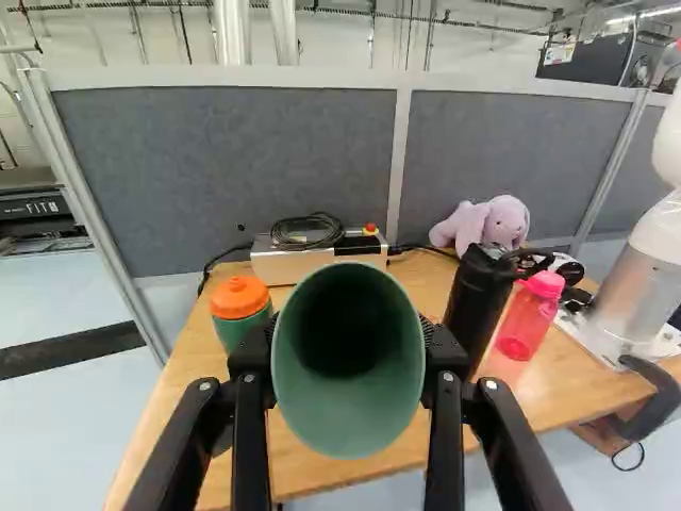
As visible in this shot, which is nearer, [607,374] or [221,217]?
[607,374]

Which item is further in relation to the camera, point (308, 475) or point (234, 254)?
point (234, 254)

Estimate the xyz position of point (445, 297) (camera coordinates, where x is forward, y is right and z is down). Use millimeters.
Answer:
(651, 245, 82)

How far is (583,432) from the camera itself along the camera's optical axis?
0.992 m

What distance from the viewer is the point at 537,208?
983mm

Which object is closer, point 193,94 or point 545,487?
point 545,487

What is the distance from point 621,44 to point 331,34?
5.461 m

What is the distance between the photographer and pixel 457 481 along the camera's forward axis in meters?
0.082

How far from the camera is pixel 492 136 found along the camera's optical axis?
2.642 ft

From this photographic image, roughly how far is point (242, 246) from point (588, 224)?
4.444ft

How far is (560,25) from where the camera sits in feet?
16.738

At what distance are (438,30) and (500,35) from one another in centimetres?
139.2

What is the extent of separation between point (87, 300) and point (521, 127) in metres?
2.674

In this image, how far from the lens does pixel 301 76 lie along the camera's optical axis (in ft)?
2.059

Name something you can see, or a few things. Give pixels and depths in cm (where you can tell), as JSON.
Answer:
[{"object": "black bottle", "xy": [479, 305], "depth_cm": 33.9}, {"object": "metal box", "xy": [308, 262], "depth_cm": 65.2}, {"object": "pink bottle", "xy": [528, 317], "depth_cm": 44.3}, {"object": "plush toy", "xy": [490, 223], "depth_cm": 68.8}, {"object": "green cup", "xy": [347, 426]}, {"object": "wooden table", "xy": [303, 468], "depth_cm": 33.2}]

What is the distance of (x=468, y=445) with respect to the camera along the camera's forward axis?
14.16 inches

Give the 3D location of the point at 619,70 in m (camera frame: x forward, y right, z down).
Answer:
(0.901, 1.017, -0.734)

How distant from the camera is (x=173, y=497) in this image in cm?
8.2
